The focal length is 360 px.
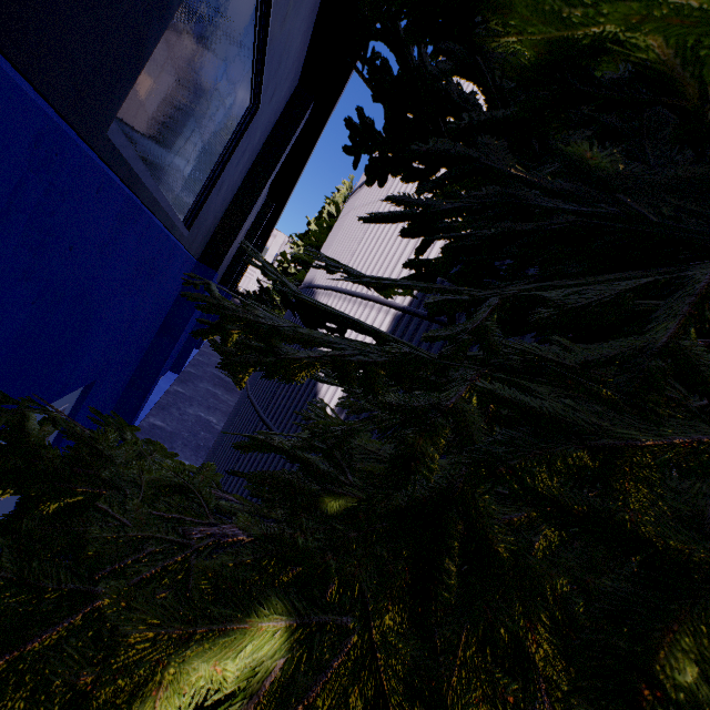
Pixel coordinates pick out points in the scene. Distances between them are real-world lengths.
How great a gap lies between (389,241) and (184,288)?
16.6ft

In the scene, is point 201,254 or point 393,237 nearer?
point 393,237

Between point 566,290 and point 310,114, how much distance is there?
9716 mm

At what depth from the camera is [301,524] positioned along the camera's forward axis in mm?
1722

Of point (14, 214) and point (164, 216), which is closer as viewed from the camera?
point (14, 214)

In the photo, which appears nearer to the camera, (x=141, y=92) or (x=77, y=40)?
(x=77, y=40)

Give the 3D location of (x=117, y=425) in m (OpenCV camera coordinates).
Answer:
(-1.55, 0.46, 2.31)

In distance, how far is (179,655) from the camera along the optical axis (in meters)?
1.09

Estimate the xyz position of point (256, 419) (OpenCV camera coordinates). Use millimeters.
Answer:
(-2114, 1398, 7645)

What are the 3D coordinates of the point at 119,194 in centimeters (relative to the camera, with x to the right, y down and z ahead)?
(-202, -137, 304)

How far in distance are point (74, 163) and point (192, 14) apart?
174 cm

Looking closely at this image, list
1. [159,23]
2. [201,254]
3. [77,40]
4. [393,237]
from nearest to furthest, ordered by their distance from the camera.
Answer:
[77,40]
[159,23]
[393,237]
[201,254]

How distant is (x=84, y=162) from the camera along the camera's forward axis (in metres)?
2.35

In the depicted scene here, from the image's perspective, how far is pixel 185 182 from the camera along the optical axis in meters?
5.02

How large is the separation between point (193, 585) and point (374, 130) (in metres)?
2.95

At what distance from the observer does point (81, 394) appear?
18.2 ft

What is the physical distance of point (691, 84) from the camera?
0.80 m

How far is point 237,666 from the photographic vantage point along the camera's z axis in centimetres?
113

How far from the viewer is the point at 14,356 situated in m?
2.82

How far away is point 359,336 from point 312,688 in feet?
17.5

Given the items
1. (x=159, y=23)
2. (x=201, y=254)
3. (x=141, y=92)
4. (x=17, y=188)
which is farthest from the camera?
(x=201, y=254)

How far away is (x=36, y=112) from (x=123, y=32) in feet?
2.47

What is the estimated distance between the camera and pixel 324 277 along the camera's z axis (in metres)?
8.29
